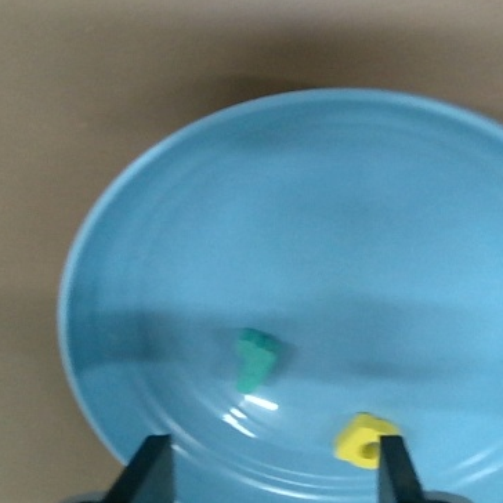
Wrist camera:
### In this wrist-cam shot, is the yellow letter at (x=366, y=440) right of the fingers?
Yep

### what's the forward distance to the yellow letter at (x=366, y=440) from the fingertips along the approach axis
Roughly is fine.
6 cm in the pointing direction.

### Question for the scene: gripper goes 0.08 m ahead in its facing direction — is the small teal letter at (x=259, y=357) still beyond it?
Nope

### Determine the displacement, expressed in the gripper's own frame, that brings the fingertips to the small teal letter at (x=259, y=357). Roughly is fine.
Move the gripper 1 cm left, 2 cm up and 4 cm forward.

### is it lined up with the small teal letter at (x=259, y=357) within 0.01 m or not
Nope

